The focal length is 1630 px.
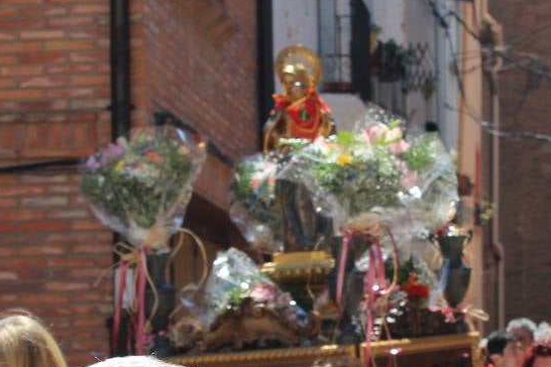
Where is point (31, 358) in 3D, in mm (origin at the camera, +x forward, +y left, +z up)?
(4333, 640, -462)

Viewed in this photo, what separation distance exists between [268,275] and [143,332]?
0.69 m

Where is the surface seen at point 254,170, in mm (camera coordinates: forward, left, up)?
(7552, 94, 58)

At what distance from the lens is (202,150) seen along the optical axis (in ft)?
26.4

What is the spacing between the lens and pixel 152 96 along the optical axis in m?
10.9

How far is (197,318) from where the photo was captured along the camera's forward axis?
7246 mm

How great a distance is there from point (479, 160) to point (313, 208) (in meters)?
24.7

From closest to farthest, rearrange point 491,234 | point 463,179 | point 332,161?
point 332,161, point 463,179, point 491,234

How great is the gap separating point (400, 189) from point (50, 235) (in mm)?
3984

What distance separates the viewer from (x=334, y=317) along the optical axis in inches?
279

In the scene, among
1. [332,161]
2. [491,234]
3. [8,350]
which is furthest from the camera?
[491,234]

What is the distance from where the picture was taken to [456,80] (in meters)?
29.6

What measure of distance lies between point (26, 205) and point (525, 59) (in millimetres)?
24296

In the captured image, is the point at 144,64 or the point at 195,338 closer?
the point at 195,338

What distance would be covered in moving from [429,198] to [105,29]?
404 centimetres

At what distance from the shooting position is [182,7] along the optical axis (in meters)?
11.9

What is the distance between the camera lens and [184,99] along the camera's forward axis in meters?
11.9

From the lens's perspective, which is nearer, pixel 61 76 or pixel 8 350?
pixel 8 350

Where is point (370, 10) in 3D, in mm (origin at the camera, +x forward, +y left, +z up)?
(20987, -1224, 2214)

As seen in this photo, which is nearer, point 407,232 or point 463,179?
point 407,232

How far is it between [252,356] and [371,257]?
0.72 meters

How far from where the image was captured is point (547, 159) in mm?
33531

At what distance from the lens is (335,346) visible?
6.92 meters
